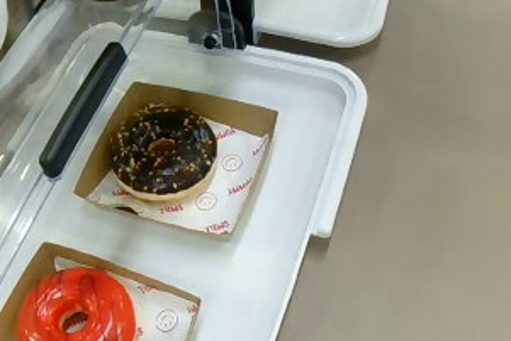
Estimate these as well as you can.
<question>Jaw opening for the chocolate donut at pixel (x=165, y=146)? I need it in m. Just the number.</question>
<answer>0.092</answer>
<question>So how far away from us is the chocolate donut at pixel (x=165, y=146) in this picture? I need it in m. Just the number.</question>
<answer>0.525</answer>
